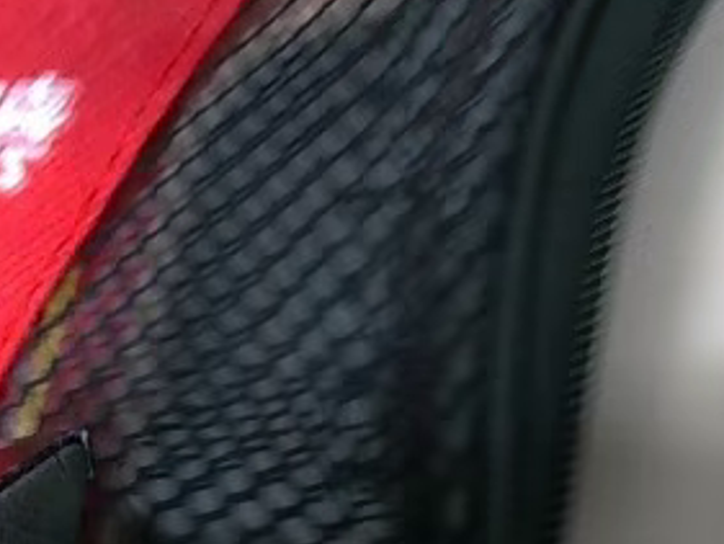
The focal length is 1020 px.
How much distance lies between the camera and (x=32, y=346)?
11.4 centimetres

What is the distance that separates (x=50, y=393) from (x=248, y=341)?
0.080ft

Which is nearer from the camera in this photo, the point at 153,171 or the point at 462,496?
the point at 462,496

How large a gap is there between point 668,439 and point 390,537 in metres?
0.034

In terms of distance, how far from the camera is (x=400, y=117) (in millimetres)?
107

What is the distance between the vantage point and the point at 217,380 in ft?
0.339

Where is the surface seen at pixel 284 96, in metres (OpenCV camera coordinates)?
(-0.009, -0.019, 0.114)

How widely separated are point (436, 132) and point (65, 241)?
4.6cm

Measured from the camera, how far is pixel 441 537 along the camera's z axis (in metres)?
0.088

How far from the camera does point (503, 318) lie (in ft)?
0.307

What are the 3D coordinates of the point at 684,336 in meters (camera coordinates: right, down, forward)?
(0.034, 0.007, 0.109)

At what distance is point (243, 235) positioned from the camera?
0.109 meters

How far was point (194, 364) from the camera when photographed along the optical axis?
0.344ft

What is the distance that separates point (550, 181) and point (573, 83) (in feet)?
0.041

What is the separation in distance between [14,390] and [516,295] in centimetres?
5.7

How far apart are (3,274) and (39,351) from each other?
0.044 feet

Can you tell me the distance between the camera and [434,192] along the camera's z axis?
0.102 meters

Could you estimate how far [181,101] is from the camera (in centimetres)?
11.7

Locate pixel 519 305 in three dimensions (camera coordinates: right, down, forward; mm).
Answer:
(14, 3, 94)
